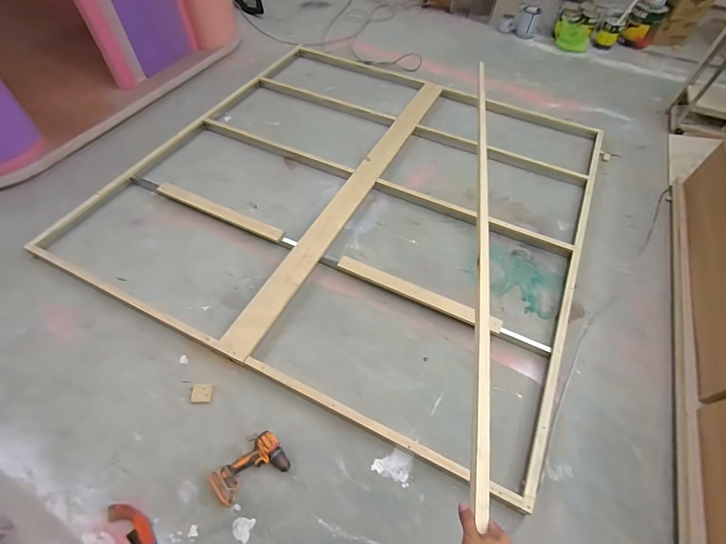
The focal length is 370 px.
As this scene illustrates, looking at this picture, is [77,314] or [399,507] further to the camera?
[77,314]

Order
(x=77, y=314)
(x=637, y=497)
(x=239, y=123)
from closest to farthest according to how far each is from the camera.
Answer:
(x=637, y=497), (x=77, y=314), (x=239, y=123)

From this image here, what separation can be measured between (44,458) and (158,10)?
229.4 cm

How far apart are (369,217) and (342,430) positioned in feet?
3.414

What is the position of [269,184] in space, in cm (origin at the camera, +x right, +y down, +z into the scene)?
(-50.5, -47.4, 196.8)

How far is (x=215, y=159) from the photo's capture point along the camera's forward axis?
78.22 inches

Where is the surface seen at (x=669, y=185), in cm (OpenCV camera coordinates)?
(169.8, -47.9, 202.5)

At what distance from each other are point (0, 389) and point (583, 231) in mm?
2511

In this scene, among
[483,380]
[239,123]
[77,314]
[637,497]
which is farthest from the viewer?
[239,123]

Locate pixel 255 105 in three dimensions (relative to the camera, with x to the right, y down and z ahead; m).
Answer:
(-0.673, -1.043, 2.279)

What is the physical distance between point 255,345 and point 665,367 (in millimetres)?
1626

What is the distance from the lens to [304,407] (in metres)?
1.309

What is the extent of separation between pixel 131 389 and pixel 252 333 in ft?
1.556

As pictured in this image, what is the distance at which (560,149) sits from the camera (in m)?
2.116

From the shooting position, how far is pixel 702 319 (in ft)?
4.749

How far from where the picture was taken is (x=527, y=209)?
1.952 metres

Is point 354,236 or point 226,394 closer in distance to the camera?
point 226,394

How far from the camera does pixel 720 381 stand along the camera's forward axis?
1.241m

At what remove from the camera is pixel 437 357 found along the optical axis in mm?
1474

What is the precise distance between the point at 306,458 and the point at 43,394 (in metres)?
0.982

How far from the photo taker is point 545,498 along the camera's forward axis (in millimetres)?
1205

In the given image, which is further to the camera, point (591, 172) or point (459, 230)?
point (591, 172)

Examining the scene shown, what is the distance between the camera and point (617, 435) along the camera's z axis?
4.328 feet
